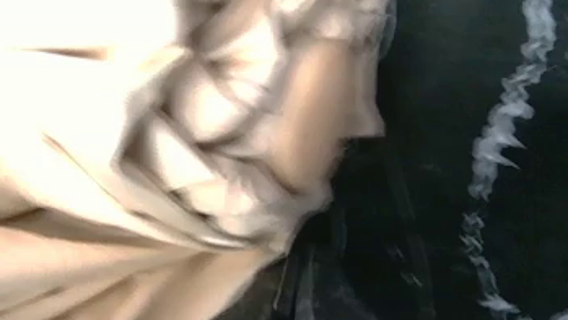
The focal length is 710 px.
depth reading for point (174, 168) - 93 mm
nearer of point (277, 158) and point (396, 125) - point (277, 158)
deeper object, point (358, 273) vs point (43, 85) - point (358, 273)
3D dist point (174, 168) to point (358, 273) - 66 mm
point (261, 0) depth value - 95 mm
